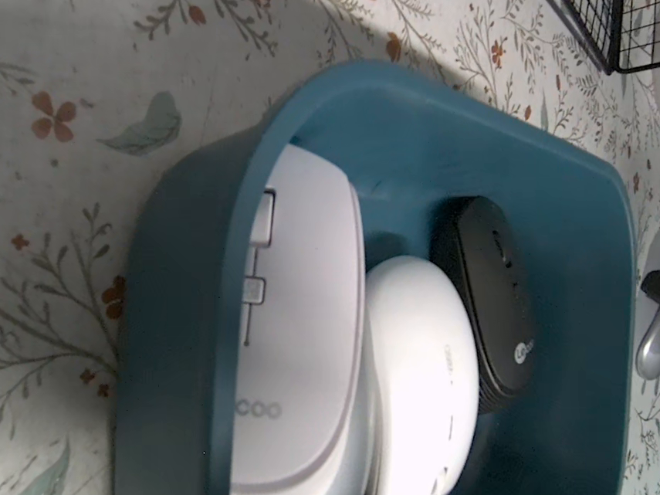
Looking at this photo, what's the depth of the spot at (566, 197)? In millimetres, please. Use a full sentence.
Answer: Looking through the camera, the spot at (566, 197) is about 256 millimetres away.
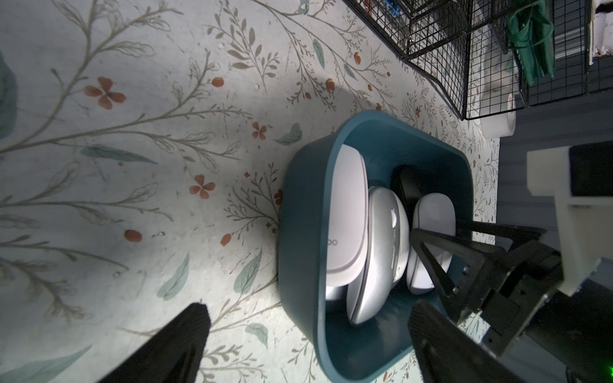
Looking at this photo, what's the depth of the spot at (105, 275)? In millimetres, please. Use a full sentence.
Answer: Looking through the camera, the spot at (105, 275) is about 109 millimetres away.
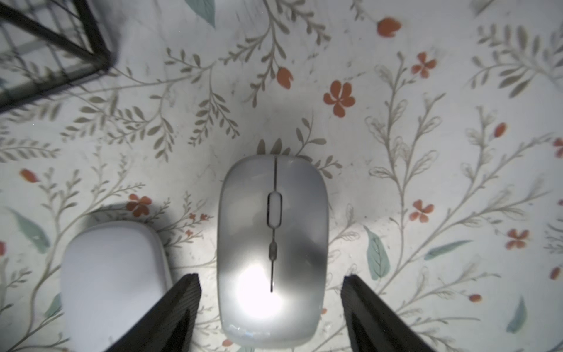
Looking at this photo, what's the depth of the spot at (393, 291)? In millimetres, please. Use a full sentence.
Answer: Looking through the camera, the spot at (393, 291) is about 127 millimetres away.
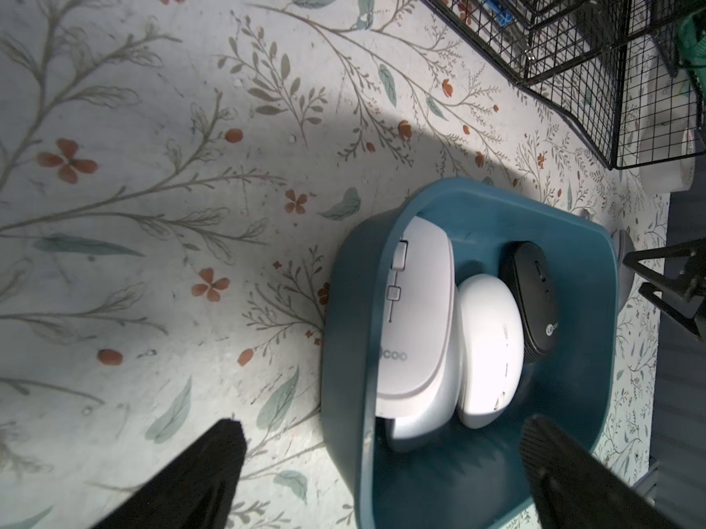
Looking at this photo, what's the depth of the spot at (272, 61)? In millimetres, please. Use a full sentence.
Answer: Looking through the camera, the spot at (272, 61) is about 148 millimetres away.
